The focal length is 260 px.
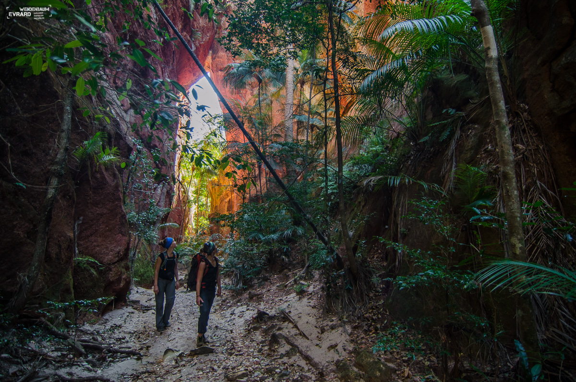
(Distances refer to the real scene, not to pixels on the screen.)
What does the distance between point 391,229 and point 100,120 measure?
21.4ft

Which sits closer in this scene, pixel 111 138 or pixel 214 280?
pixel 214 280

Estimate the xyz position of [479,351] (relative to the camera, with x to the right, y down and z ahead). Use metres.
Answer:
(1.64, 1.37, 2.21)

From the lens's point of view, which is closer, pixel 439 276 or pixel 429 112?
pixel 439 276

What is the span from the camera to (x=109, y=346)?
3.65 metres

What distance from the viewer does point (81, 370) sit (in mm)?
3031

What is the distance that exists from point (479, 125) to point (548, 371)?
9.77 ft

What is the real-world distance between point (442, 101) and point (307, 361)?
189 inches

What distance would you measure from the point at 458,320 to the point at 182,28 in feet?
53.4

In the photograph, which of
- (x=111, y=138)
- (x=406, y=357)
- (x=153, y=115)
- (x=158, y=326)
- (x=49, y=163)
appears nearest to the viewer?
(x=153, y=115)

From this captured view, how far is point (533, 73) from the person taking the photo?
3.08 meters

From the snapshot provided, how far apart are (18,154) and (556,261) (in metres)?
6.45

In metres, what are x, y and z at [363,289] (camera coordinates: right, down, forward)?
(1.23, 1.61, 4.23)

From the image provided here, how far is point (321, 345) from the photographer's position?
12.4ft

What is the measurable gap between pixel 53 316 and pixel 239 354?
2.53 m

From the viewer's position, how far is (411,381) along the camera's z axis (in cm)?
264

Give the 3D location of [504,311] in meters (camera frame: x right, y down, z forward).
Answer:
(2.22, 1.23, 2.65)

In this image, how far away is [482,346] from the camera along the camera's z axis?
254 cm

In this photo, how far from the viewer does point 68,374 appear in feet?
9.31

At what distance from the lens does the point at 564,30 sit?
2.80 meters

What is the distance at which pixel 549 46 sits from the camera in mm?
2947

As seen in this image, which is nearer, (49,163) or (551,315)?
(551,315)

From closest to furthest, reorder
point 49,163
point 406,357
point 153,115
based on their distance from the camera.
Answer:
point 153,115
point 406,357
point 49,163
